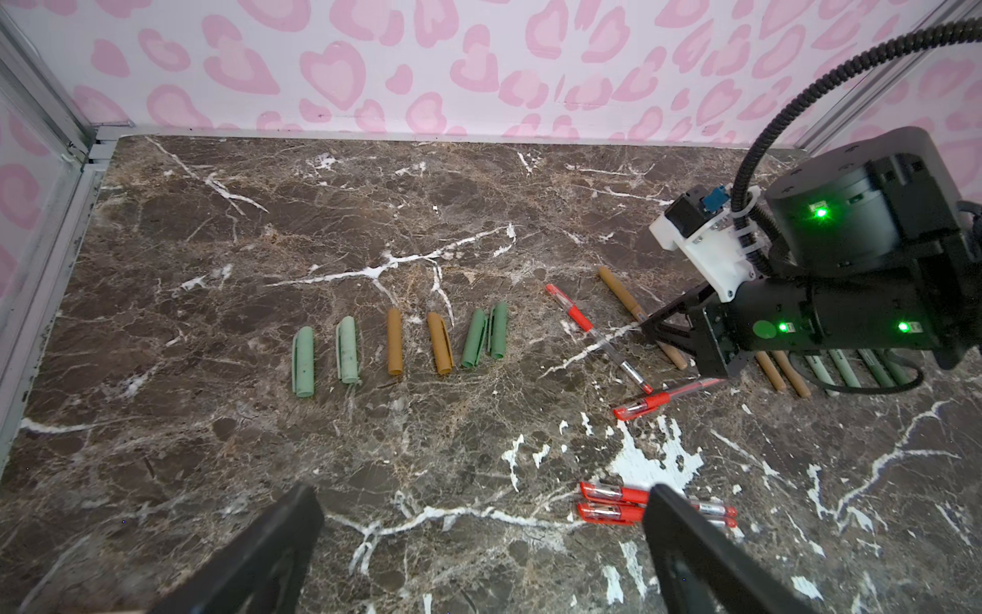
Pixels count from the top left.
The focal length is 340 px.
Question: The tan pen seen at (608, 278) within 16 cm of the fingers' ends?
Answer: nope

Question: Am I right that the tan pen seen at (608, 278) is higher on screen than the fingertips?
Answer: yep

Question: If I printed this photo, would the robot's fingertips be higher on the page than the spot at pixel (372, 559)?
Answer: yep

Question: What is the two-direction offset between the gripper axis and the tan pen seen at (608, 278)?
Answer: right by 15.3 cm and down by 6.9 cm

